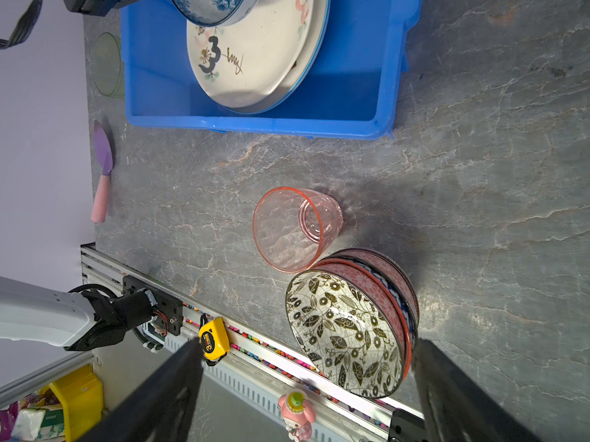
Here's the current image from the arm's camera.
The distance between the lens and the spot at pixel <532, 231> is 22.1 cm.
From the camera's viewpoint, the farther of the spot at pixel <28, 406> and the spot at pixel <66, 88> is the spot at pixel <28, 406>.
For the spot at pixel <239, 87> versus the spot at pixel <148, 327>, closer to the camera is the spot at pixel <239, 87>.
Between the spot at pixel <423, 214> and the spot at pixel <14, 288>, the one closer to the camera is the spot at pixel <423, 214>.
A straight line from the spot at pixel <66, 88> to the spot at pixel <148, 327> would be 54.4 cm long.
